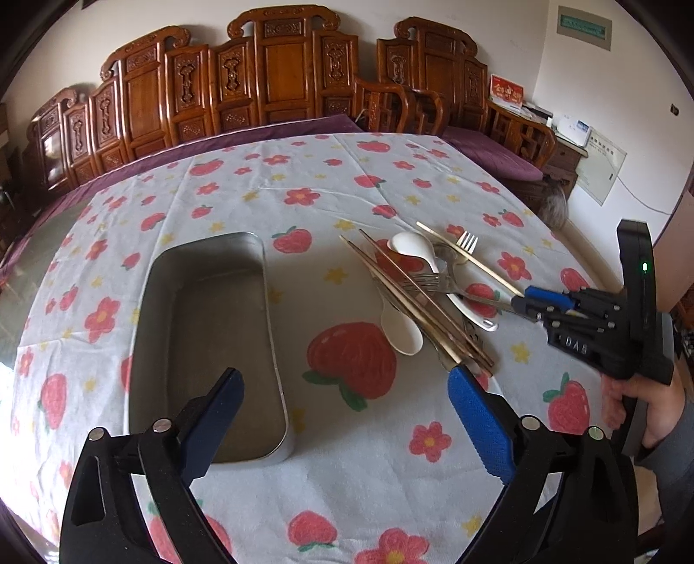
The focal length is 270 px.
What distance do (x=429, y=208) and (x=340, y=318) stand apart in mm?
250

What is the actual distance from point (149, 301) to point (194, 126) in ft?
3.862

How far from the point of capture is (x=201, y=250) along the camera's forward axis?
0.245m

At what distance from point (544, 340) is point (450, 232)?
0.197 metres

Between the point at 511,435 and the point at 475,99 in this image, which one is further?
the point at 475,99

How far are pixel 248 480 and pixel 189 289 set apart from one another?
207mm

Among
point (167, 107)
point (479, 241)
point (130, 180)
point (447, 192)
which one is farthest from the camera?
point (167, 107)

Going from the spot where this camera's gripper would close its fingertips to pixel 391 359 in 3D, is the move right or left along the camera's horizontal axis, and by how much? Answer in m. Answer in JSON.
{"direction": "right", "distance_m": 0.040}

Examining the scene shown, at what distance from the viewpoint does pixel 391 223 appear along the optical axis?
1.169 ft

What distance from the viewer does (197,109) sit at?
2.814ft

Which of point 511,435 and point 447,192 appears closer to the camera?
point 511,435

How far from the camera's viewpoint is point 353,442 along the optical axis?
0.184 meters

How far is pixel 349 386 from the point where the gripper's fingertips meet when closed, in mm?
93

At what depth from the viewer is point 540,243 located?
1.202 feet

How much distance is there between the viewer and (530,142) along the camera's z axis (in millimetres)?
943

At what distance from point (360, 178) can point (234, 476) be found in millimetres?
455

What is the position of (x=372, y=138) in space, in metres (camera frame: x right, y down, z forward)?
(0.065, -0.395, 0.590)

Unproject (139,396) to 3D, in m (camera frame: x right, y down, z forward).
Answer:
(-0.160, 0.078, 0.148)

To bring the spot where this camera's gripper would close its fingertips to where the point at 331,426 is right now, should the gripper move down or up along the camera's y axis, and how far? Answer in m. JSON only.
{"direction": "down", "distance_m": 0.068}

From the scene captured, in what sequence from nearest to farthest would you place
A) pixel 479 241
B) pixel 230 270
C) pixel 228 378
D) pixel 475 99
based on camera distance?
1. pixel 228 378
2. pixel 230 270
3. pixel 479 241
4. pixel 475 99

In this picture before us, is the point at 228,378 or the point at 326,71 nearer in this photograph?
the point at 228,378

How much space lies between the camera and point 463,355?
230 mm

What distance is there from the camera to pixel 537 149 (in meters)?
0.936

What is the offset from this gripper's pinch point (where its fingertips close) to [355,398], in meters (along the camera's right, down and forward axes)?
(0.008, 0.050, 0.076)

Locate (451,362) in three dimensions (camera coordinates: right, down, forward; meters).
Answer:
(0.098, 0.063, 0.231)

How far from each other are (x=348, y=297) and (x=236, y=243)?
0.128 m

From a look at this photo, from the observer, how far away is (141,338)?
0.577 ft
